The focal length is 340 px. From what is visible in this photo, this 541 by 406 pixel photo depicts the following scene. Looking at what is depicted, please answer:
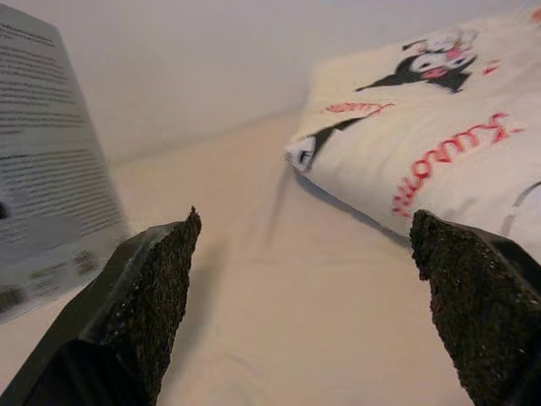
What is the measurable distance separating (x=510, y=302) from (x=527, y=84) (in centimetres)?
54.5

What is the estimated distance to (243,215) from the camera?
0.55 metres

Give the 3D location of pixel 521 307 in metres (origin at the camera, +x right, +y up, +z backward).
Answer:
(0.046, -0.019, -0.061)

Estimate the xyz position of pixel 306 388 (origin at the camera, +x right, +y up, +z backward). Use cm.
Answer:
(3.1, -15.7, -28.6)

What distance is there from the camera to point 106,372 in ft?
0.19

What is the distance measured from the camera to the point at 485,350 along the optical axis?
0.07 metres

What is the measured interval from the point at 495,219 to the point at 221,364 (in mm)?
271

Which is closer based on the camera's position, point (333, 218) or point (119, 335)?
point (119, 335)

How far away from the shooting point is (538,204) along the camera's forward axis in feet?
0.75

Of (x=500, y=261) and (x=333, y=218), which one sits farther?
(x=333, y=218)

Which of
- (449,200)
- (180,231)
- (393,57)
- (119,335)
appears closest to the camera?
(119,335)

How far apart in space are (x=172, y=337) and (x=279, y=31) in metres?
0.86

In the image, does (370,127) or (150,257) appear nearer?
(150,257)

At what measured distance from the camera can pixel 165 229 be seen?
0.09 m

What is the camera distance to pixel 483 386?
0.07 m

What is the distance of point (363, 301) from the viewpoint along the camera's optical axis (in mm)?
334

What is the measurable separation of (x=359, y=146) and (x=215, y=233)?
0.26 m

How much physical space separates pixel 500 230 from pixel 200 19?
2.670 ft

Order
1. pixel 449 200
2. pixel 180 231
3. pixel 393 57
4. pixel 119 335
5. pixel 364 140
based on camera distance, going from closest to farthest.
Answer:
pixel 119 335
pixel 180 231
pixel 449 200
pixel 364 140
pixel 393 57

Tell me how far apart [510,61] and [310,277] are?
1.613ft

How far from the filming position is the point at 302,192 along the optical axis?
21.07 inches

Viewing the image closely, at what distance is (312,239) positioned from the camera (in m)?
0.44

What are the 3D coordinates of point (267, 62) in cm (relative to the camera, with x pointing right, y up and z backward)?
(-0.4, 34.5, -85.1)
